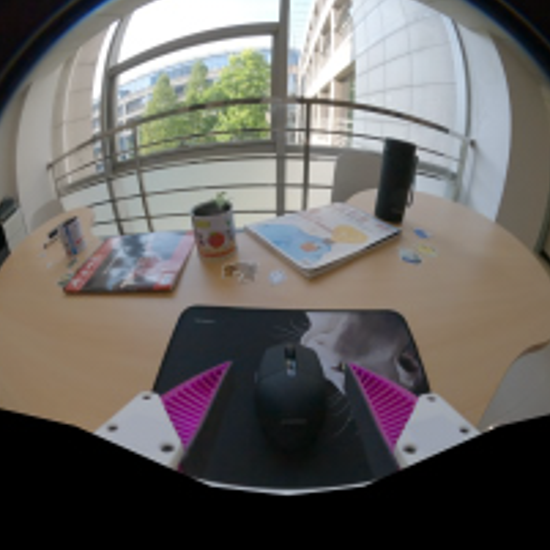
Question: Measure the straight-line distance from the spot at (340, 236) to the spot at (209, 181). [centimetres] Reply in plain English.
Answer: The distance separating the spot at (340, 236) and the spot at (209, 181) is roughly 152.0 centimetres.

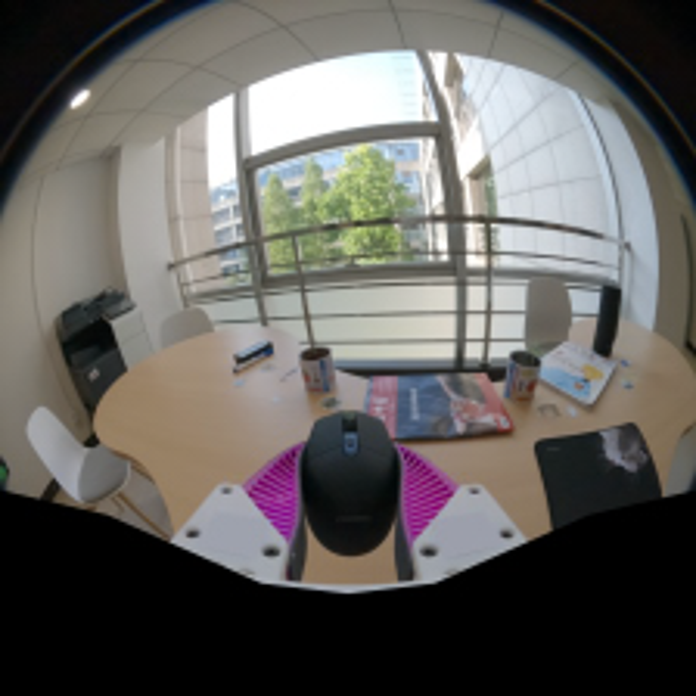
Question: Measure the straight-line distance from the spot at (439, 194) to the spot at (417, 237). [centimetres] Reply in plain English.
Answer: The distance separating the spot at (439, 194) and the spot at (417, 237) is roughly 35.4 centimetres.

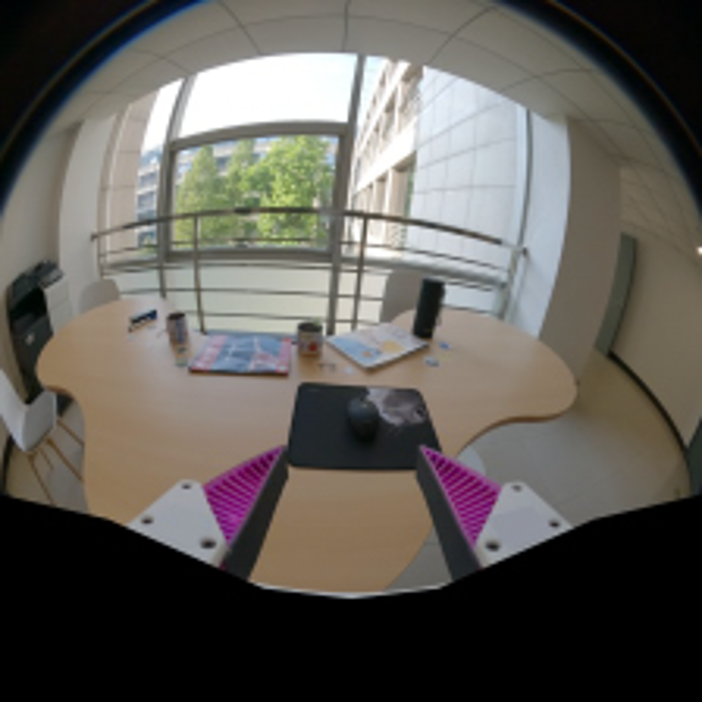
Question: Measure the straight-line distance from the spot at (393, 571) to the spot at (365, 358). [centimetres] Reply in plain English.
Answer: The distance separating the spot at (393, 571) and the spot at (365, 358) is roughly 56.4 centimetres.

